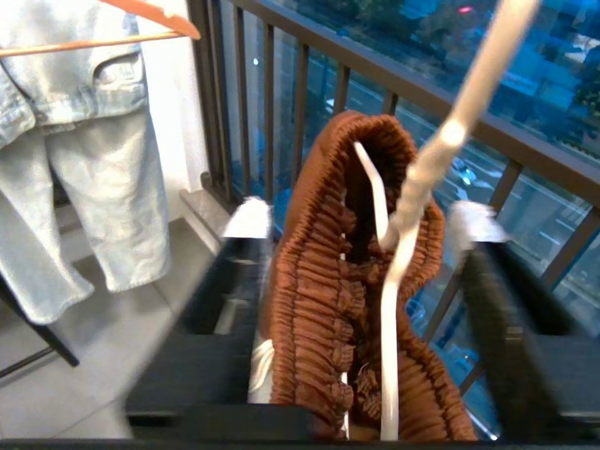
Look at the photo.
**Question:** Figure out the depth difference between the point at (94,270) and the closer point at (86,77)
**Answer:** The gap is 102cm.

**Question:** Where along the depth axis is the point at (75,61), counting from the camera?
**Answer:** 77cm or so.

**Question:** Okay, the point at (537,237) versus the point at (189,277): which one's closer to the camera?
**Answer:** That would be the point at (537,237).

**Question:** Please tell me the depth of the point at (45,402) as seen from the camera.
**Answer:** 141cm from the camera.

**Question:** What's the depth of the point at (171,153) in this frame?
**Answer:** Its depth is about 164cm.

